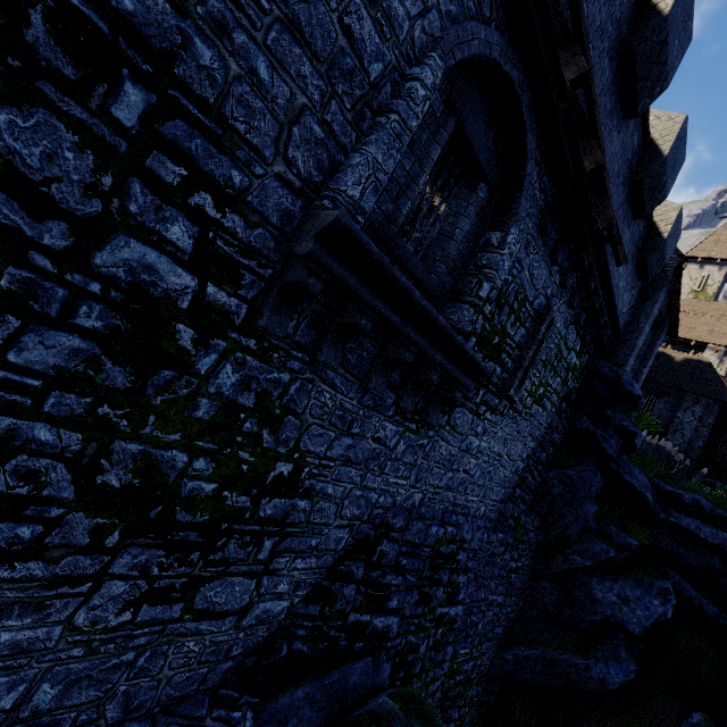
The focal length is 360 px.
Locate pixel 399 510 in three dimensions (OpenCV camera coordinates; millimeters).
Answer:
(671, 2759, 6816)

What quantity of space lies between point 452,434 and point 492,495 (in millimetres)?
3737

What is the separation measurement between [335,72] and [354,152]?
714 millimetres

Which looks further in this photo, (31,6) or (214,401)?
(214,401)

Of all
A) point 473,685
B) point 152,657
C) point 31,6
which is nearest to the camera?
point 31,6

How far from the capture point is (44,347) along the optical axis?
276cm

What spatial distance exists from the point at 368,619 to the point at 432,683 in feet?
12.6

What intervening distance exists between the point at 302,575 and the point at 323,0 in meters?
6.98

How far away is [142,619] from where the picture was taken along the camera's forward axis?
4.00m

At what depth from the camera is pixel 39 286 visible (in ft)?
8.65

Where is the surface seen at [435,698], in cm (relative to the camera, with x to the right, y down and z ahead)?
(173, 805, 874)

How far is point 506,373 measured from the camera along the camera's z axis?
8.18m

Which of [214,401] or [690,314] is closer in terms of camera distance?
[214,401]

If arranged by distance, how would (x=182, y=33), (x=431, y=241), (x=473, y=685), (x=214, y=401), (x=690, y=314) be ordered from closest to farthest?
(x=182, y=33)
(x=214, y=401)
(x=431, y=241)
(x=473, y=685)
(x=690, y=314)

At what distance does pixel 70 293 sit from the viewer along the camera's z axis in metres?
2.77

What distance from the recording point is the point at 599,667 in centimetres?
1133

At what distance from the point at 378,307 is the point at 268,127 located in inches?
80.9

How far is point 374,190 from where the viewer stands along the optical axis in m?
4.08

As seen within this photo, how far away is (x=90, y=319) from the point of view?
9.49 feet

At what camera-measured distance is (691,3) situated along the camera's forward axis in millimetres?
6512

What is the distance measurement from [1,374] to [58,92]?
1988mm

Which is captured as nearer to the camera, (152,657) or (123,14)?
(123,14)

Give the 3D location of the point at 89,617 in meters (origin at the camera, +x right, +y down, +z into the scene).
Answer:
(-2.72, 2.52, 3.61)
